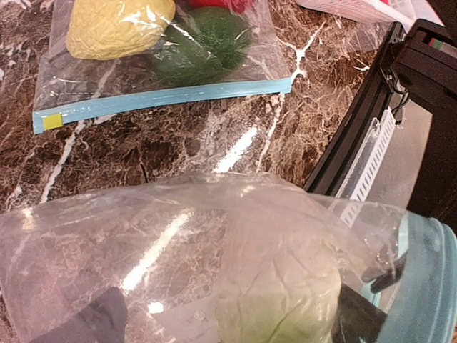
> What vertical offset, in the gripper frame, lies between the long yellow fruit and the gripper's approach axis, in millimeters? Format: JSON Positive means up.
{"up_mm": 119}
> So is the long yellow fruit left of the fingers, or right of them? Format: JSON
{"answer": "left"}
> Estimate how much forward motion is left before the fingertips draw level with the long yellow fruit. (Unit: millimeters) Format: JSON
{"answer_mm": 87}
